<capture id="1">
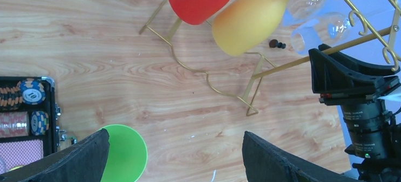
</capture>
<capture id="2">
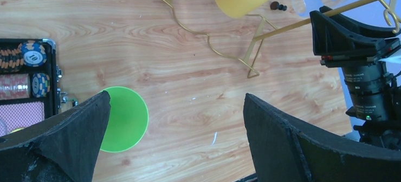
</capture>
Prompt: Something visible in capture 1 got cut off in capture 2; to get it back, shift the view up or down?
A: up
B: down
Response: A

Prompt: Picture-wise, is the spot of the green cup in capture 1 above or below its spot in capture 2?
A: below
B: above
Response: A

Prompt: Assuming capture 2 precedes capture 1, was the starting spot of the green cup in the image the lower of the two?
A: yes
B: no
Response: B

